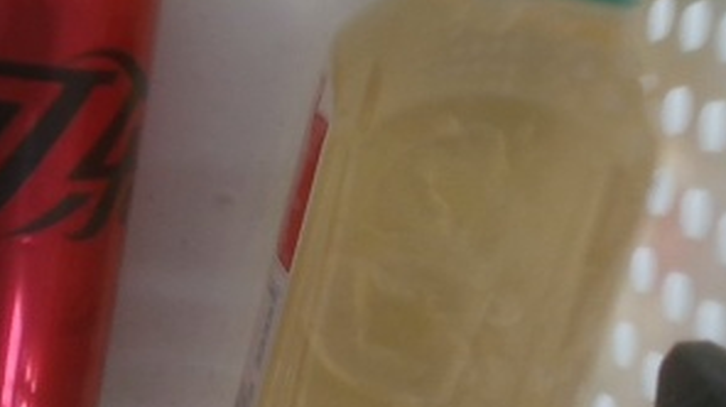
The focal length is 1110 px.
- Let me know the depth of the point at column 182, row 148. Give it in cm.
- 24.6 cm.
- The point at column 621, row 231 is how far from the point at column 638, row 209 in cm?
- 0.5 cm.
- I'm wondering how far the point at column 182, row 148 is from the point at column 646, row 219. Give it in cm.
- 10.0 cm.
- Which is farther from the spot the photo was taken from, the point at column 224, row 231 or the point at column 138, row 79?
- The point at column 224, row 231.
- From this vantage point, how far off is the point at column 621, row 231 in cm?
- 21.9 cm.
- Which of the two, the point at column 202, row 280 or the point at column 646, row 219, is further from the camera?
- The point at column 202, row 280.
